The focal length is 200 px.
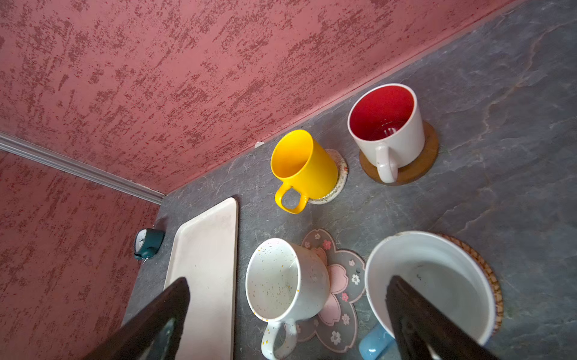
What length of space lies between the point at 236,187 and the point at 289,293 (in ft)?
1.01

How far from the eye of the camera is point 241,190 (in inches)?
20.97

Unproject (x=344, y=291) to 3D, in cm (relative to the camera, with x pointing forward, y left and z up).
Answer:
(28.5, -8.4, -15.4)

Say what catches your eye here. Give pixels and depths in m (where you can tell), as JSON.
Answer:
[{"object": "rattan coaster", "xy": [490, 274]}, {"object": "flower coaster", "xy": [340, 280], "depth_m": 0.293}, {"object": "cream coaster", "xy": [343, 174], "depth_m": 0.357}]

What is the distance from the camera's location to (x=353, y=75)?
429 mm

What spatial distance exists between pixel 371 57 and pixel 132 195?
93.3 cm

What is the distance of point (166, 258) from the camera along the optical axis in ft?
2.04

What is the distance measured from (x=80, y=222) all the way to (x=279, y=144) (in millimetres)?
768

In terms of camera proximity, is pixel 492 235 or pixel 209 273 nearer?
pixel 492 235

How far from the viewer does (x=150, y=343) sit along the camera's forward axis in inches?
2.77

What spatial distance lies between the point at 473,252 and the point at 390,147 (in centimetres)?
13.8

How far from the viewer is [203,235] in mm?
549

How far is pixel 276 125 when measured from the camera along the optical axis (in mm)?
547

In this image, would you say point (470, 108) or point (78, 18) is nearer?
point (470, 108)

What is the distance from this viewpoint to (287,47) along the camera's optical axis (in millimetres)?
379

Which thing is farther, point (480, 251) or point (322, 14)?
point (322, 14)

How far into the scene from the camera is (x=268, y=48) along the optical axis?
0.38 m

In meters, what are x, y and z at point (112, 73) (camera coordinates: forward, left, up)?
(0.418, 0.358, 0.198)
